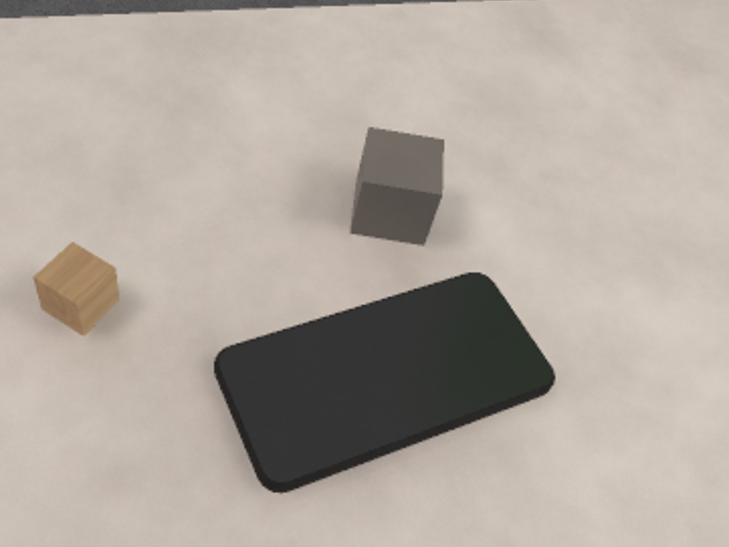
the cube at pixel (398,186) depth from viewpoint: 16.2 inches
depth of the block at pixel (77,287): 14.2 inches
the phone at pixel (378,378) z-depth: 15.0 inches
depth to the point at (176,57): 20.0 inches
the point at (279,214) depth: 17.4 inches
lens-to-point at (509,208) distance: 18.7 inches
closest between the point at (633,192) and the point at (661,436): the point at (661,436)
